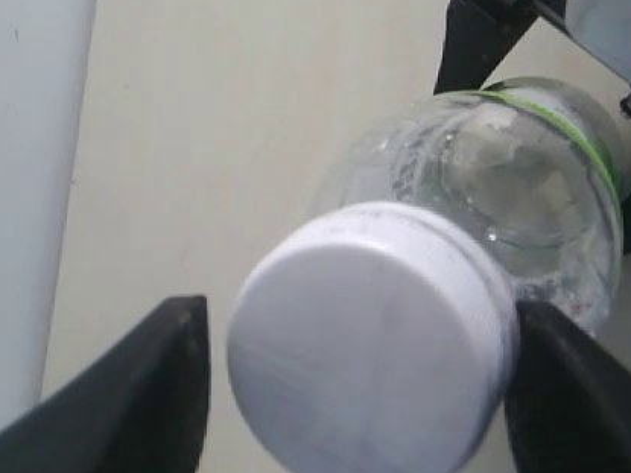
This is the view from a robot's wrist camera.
Query: Can you tell how far the bottle cap at (376, 390) is from the camera?
A) 5.6 cm B) 10.4 cm
Result: B
Query: Can you tell how far the spot at (98, 123) is from the camera?
A) 42.9 cm B) 68.5 cm
Result: A
Query: Can you tell how far the spot at (341, 387) is from the camera?
A) 27.1 cm B) 6.6 cm C) 16.9 cm D) 10.6 cm
Result: D
Query: Can you tell how far the spot at (126, 20) is from the camera?
A) 42.4 cm B) 19.9 cm C) 9.4 cm D) 90.2 cm
Result: A
Query: Can you tell how far the spot at (272, 120) is from the camera?
A) 37.6 cm B) 61.0 cm C) 23.2 cm
Result: A
Query: Can you tell how far the spot at (3, 423) is from the camera?
A) 60.5 cm B) 29.1 cm C) 41.9 cm
Result: C
Query: The spot at (90, 171) is how far from the camera?
A) 4.6 cm B) 9.7 cm C) 42.9 cm D) 20.4 cm
Result: C
